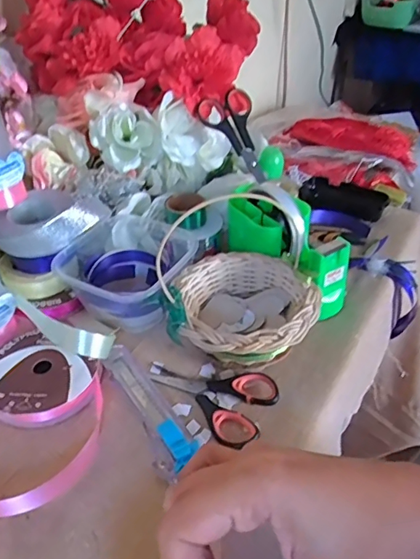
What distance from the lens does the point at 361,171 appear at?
984mm

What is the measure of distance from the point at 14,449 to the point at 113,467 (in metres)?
0.083

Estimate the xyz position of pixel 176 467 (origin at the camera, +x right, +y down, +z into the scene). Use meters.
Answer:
(-0.024, 0.137, 0.367)

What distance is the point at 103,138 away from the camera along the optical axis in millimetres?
536

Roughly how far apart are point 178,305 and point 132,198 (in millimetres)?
167

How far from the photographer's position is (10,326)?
1.623 feet

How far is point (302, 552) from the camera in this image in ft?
0.642

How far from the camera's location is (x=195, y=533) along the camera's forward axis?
193 millimetres

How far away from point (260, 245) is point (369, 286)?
128 mm

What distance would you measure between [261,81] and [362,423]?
3.511 feet

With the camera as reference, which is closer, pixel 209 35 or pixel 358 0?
pixel 209 35

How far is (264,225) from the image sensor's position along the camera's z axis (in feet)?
1.643

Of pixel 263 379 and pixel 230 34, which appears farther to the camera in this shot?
pixel 230 34

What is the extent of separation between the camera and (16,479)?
0.373 meters

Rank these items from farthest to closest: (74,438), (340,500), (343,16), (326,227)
(343,16)
(326,227)
(74,438)
(340,500)

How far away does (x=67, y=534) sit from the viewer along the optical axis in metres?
0.341

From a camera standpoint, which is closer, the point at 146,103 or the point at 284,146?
the point at 146,103

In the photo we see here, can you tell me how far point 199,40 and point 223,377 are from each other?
1.208ft

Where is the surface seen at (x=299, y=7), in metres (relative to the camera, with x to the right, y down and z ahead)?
(0.228, -0.692, 1.221)

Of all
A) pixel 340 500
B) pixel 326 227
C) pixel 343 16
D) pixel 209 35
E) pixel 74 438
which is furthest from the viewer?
pixel 343 16

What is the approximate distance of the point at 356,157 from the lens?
1006 millimetres

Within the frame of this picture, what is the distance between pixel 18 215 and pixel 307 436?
353 millimetres

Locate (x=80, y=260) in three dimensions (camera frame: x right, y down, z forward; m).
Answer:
(-0.143, -0.021, 0.549)
